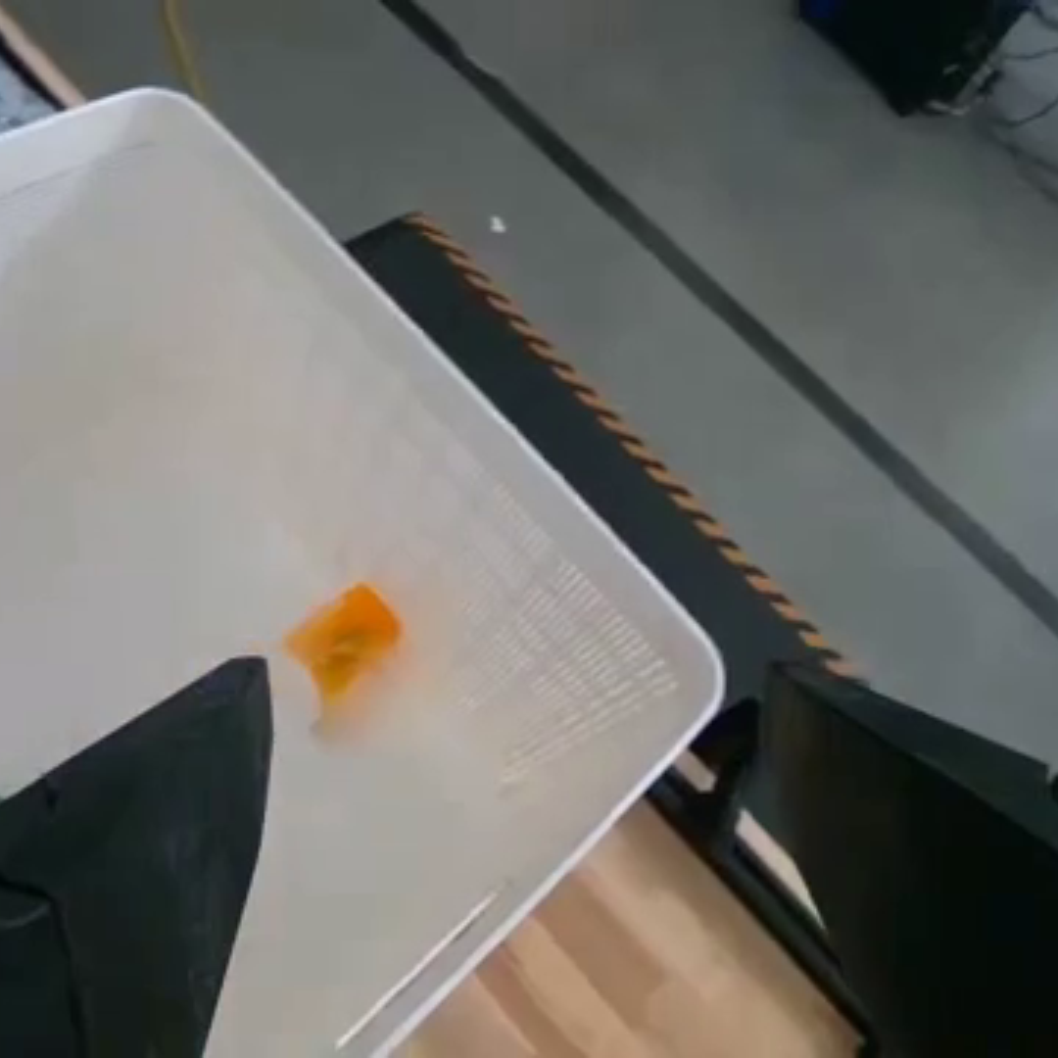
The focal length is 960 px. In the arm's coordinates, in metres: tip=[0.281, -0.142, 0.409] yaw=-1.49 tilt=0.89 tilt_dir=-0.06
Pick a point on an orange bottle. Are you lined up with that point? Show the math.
Orange bottle: pixel (342, 639)
Spot straight below the gripper: (320, 982)
Gap right in the picture: about 0.001 m
Gap up in the picture: about 0.171 m
Picture right, in the arm's axes = (cos(yaw), sin(yaw)) = (cos(-1.49), sin(-1.49)) = (0.081, -0.997)
Picture up, in the arm's axes = (-sin(yaw), cos(yaw)) = (0.997, 0.081)
Move = gap right * picture right + gap up * picture up = 0.001 * (0.081, -0.997) + 0.171 * (0.997, 0.081) = (0.171, 0.013) m
Target = tip + move = (0.281, -0.142) + (0.171, 0.013) = (0.452, -0.129) m
Distance to move = sqrt(0.171^2 + 0.013^2) = 0.171 m
Lined up (within 0.02 m)? 0.171 >= 0.02, so no
